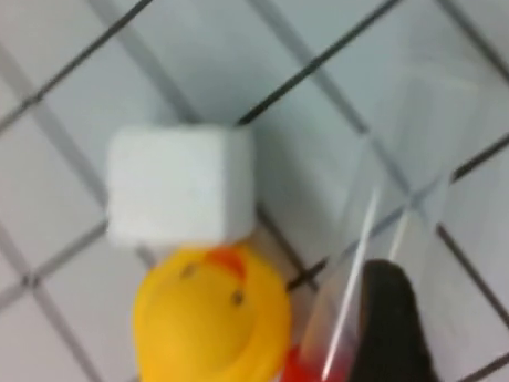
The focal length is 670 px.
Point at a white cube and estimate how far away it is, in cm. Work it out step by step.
Pixel: (180, 182)
Endpoints: (108, 187), (253, 185)
Apparent span = sqrt((253 - 108)^2 + (187 - 185)^2) = 145 px
Actual span: about 4.5 cm
Distance = focal length * actual span / apparent span = 670 * 4.5 / 145 = 20.8 cm
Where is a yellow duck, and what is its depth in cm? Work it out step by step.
Pixel: (213, 307)
Endpoints: (134, 313), (289, 313)
Apparent span = 289 - 134 = 155 px
Actual span: about 4.8 cm
Distance = focal length * actual span / apparent span = 670 * 4.8 / 155 = 20.7 cm
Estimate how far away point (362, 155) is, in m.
0.21
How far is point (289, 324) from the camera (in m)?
0.21
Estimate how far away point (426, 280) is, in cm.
21.1
